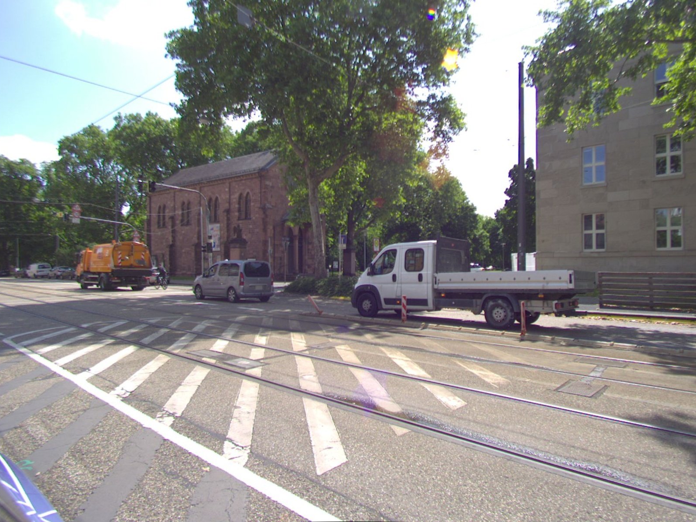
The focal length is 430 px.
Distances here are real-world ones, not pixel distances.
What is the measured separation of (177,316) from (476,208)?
55.1 meters

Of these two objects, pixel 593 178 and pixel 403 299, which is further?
pixel 593 178

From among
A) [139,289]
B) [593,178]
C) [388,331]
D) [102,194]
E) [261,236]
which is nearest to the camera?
[388,331]

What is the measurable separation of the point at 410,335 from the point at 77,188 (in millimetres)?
65754

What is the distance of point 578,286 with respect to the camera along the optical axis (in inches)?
357

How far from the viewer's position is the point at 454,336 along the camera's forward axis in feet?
31.4

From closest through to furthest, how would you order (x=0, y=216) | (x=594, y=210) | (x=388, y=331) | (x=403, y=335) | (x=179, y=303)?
(x=403, y=335) < (x=388, y=331) < (x=179, y=303) < (x=594, y=210) < (x=0, y=216)

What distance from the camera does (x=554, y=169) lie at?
24.0 metres

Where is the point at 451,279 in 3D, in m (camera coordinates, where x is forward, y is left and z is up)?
(11.00, -2.63, -0.46)

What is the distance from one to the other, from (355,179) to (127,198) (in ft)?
159

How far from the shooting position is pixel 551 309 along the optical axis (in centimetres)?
972

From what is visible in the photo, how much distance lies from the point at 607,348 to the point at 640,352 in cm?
50

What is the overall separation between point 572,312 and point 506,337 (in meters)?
1.65

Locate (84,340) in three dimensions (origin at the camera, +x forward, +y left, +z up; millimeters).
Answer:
(9775, 5855, -1713)

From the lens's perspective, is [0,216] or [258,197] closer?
[258,197]

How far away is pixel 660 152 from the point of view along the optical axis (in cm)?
2433

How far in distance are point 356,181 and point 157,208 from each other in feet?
97.1

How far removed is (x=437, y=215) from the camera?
5470cm

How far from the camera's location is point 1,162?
238 ft

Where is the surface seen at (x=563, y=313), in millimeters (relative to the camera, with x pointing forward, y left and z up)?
(9569, -4811, -1133)

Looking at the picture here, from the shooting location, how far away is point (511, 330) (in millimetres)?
9993

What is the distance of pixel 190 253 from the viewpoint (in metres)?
45.4

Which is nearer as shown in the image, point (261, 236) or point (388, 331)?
point (388, 331)
